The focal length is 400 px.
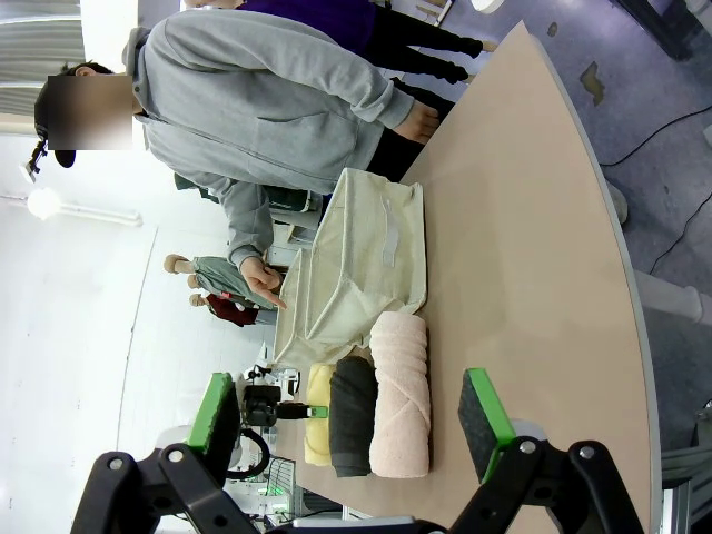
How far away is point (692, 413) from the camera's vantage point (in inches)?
29.14

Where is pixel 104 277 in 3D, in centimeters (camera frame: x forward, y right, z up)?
(427.0, -309.4, -2.9)

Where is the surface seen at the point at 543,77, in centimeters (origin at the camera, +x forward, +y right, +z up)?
(38.7, 21.2, 22.5)

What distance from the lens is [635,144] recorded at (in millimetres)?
1043

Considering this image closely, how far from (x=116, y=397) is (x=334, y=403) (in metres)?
4.378

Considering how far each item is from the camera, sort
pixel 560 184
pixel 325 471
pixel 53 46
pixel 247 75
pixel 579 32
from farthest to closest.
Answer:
pixel 53 46 → pixel 579 32 → pixel 325 471 → pixel 247 75 → pixel 560 184

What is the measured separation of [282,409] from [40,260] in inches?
194.75

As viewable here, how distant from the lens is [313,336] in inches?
28.68

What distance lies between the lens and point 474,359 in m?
0.441

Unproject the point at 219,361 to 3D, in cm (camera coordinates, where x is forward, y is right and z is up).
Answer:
(461.5, -166.0, -103.6)

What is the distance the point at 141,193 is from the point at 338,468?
4.403 m

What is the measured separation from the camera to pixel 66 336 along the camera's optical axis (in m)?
3.835

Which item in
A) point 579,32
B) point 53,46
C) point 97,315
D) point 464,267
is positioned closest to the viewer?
point 464,267

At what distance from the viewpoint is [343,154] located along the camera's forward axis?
810 mm

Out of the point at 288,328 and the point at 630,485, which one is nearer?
the point at 630,485

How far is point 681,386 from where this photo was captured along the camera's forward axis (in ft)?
2.609

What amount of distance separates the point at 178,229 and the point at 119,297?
45.17 inches

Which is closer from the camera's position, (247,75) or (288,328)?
(247,75)

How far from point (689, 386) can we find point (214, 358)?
15.316 ft

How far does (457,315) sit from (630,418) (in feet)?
0.911

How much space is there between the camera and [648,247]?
0.984m

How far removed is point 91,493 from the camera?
7.0cm

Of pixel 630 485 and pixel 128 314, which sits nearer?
pixel 630 485
